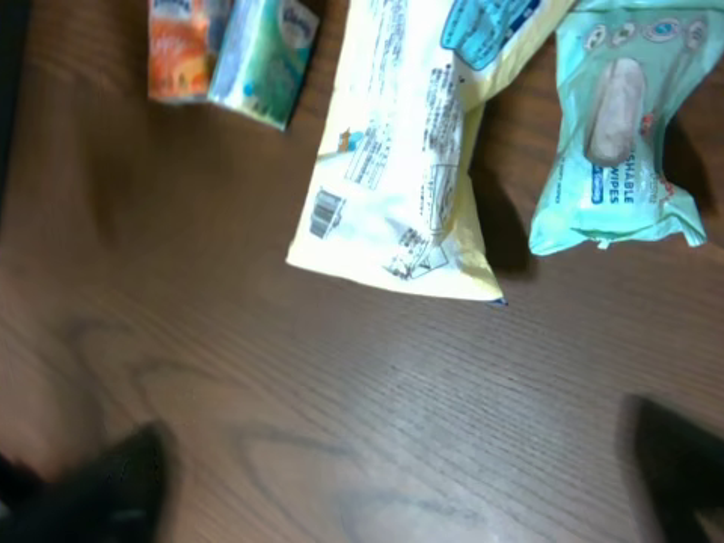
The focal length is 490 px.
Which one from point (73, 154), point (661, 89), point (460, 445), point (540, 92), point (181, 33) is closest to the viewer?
point (661, 89)

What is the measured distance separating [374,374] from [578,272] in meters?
0.14

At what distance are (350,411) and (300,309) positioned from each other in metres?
0.07

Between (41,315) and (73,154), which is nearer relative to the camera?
(73,154)

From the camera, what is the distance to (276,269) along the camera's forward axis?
0.34 metres

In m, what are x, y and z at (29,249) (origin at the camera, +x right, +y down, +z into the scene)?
(-0.308, -0.020, 0.465)

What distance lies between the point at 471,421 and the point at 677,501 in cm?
20.8

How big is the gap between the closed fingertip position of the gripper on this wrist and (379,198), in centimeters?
16.8

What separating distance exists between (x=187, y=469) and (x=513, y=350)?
273mm

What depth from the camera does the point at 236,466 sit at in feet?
1.19

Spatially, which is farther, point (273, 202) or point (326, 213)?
point (273, 202)

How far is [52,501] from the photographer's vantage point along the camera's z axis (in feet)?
0.22

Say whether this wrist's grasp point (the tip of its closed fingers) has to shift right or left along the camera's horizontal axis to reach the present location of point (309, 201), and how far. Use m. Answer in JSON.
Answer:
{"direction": "left", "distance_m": 0.032}

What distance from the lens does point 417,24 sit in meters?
0.22

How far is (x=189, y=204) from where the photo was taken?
371 mm

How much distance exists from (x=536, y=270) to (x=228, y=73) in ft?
0.68

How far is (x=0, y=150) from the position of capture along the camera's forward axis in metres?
0.46

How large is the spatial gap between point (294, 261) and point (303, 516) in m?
0.18

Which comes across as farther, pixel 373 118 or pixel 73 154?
pixel 73 154

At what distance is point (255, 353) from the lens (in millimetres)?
350

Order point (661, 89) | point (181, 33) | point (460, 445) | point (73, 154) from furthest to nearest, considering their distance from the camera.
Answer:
point (73, 154)
point (181, 33)
point (460, 445)
point (661, 89)

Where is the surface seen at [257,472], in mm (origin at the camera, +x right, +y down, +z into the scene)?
(-75, 145, 355)

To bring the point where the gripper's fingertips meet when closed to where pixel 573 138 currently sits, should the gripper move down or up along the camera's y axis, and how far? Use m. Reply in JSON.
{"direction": "up", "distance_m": 0.095}

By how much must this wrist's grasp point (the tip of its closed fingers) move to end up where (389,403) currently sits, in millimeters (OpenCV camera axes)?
(14, 47, 209)

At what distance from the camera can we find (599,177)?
0.681 ft

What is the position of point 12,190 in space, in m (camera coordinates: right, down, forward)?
(-0.328, -0.076, 0.471)

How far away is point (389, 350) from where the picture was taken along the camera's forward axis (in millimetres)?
302
